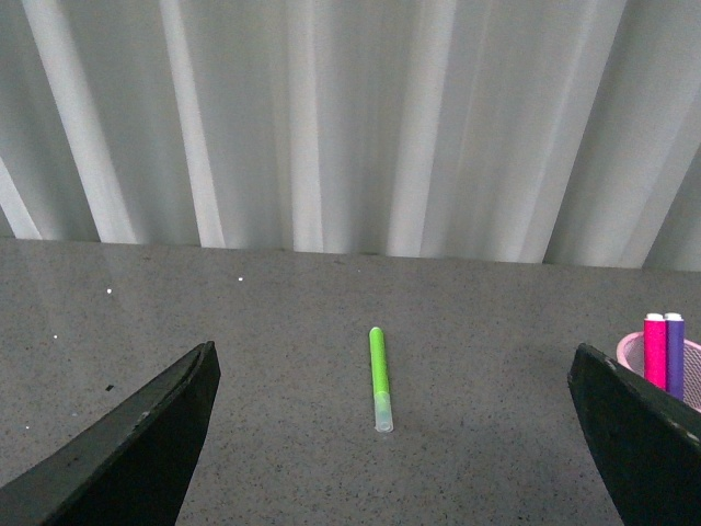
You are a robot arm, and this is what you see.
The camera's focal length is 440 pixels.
- Lateral offset direction of the purple pen at column 675, row 322 relative to the TCP: left or right? Use a full sentence.
- In the photo, the purple pen at column 675, row 322 is found to the right of the gripper.
